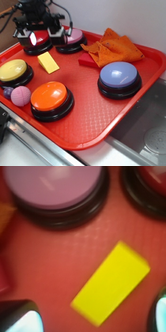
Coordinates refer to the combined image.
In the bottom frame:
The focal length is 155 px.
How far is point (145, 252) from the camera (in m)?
0.136
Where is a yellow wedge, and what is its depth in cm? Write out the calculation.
Position in the image: (110, 282)
Edges: (94, 272), (126, 297)
Size in pixels = √((126 − 94)² + (297 − 272)²) = 41 px
Physical size ≈ 3.0 cm
Depth = focal length × physical size ÷ size in pixels = 155 × 3.0 ÷ 41 = 11.3 cm
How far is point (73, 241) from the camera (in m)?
0.133
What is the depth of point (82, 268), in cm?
13.0
